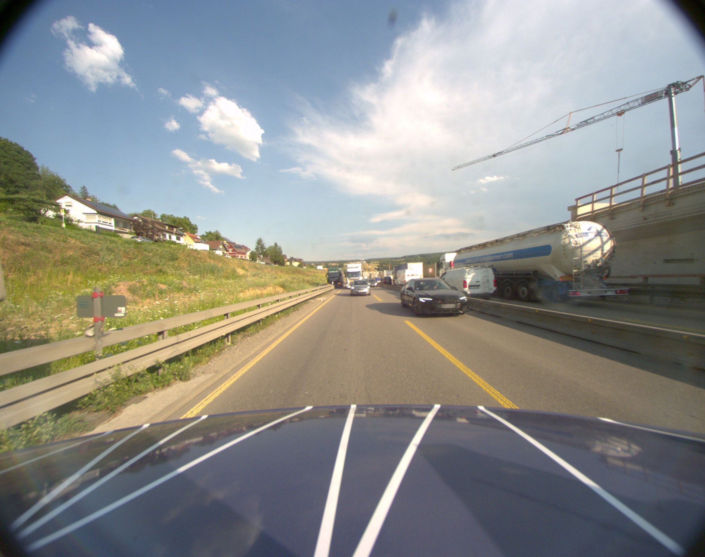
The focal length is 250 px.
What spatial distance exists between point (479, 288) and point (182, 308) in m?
13.5

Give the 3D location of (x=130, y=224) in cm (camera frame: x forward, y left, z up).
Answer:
(6109, 5505, 1389)

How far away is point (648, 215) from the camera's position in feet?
43.1

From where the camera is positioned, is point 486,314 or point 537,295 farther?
point 537,295

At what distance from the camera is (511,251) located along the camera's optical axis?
550 inches

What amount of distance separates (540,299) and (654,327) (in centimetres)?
506

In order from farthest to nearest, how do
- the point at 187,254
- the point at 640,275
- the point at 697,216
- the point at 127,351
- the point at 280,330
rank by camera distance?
the point at 187,254 > the point at 640,275 > the point at 697,216 > the point at 280,330 > the point at 127,351

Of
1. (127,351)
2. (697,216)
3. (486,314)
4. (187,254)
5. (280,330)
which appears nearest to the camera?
(127,351)

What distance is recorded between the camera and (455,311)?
9526mm

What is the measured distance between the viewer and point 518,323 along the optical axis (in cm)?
755

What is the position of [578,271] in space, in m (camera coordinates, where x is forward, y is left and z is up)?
(10.47, -9.49, 0.42)

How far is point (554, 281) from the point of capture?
11.6 m

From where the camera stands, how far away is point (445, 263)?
24074 mm

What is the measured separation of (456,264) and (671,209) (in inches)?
460

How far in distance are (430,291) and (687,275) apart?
13.6 m

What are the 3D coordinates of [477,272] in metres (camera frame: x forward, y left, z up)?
(12.88, -6.43, 0.47)

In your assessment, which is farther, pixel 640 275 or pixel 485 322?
pixel 640 275

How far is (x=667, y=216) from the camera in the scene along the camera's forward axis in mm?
12312

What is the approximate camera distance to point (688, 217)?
37.8 ft

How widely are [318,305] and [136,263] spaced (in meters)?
22.5

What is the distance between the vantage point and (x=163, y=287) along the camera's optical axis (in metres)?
15.7

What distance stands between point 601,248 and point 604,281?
1.32 meters

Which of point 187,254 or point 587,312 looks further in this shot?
point 187,254
